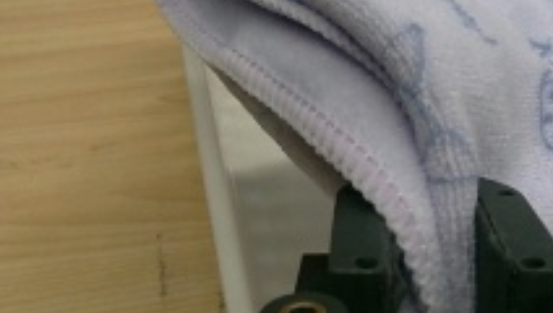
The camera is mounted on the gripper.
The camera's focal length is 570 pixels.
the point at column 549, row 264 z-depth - 7.3 cm
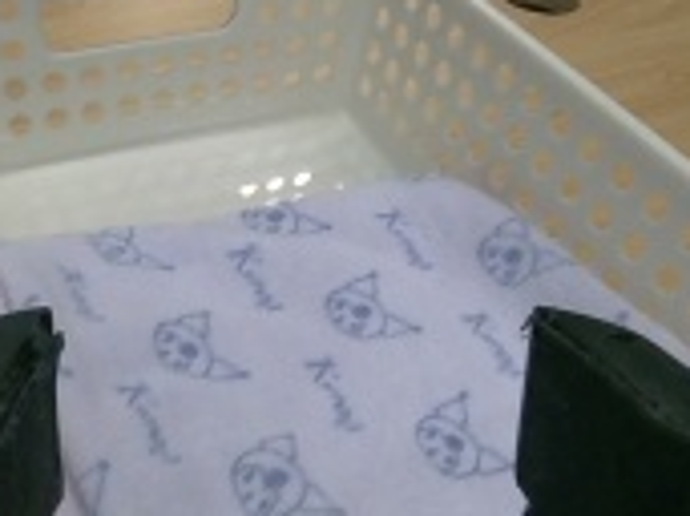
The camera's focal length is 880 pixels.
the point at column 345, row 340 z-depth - 26.9 cm
